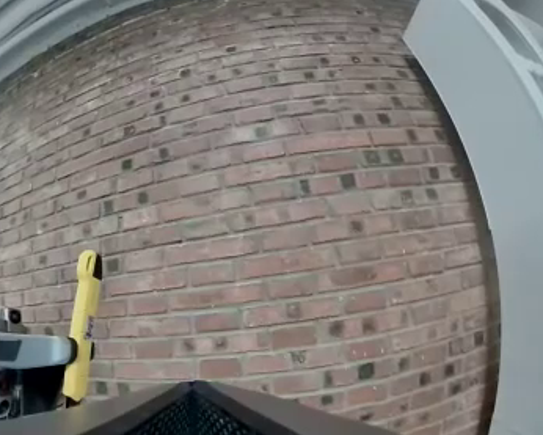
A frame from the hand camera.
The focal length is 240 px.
Relative to the camera, pixel (120, 167) sits at a depth of 60.6 centimetres.
Along the camera's viewing axis, pixel (57, 415) is 3.6 centimetres out.
The camera is separated from pixel (270, 129) by 66.0 centimetres.
The camera's distance to pixel (109, 77) comes out to 70.6 centimetres.
Pixel (49, 349) lies at roughly 11.6 centimetres from the camera.
Measured point to point, pixel (49, 349) and pixel (231, 96) are 73.7 centimetres apart.
Looking through the camera, pixel (218, 410) is about 6.7 centimetres away.
Pixel (231, 96) appears at a camera distance of 68.6 centimetres.
